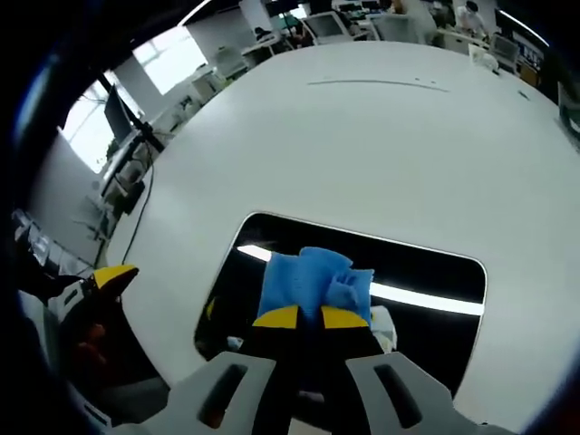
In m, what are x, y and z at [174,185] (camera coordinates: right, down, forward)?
(-0.245, -0.071, 0.305)

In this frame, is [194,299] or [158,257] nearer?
[194,299]

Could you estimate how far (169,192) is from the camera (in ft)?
0.984

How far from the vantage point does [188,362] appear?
13.4cm

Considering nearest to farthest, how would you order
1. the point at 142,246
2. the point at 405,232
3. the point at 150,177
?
the point at 405,232
the point at 142,246
the point at 150,177

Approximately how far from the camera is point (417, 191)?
15.2 centimetres

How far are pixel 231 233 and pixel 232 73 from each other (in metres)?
3.471

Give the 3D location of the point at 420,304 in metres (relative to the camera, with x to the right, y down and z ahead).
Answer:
(0.083, 0.057, 0.106)

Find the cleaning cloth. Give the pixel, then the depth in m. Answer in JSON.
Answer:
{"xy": [313, 281], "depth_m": 0.110}

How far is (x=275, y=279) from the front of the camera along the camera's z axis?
0.128m

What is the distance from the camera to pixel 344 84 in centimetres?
29.7

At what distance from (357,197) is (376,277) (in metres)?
0.076

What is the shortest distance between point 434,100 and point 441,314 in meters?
0.313

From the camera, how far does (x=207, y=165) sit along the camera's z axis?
0.949 ft

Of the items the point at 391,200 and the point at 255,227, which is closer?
the point at 391,200

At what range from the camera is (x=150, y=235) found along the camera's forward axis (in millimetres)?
258

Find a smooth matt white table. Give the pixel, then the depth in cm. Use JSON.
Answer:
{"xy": [362, 153], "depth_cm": 19.3}

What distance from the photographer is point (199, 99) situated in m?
3.160

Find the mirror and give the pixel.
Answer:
(426, 273)

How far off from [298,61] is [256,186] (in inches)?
24.37
